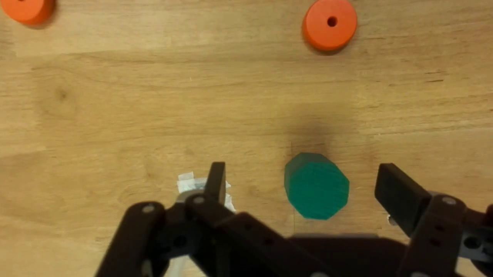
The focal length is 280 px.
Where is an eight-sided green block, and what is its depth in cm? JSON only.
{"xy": [316, 181], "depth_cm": 17.4}
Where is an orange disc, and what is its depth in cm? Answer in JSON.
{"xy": [331, 18], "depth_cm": 20.1}
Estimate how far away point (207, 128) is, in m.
0.22
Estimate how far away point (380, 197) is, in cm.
15.6
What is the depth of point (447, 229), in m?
0.09
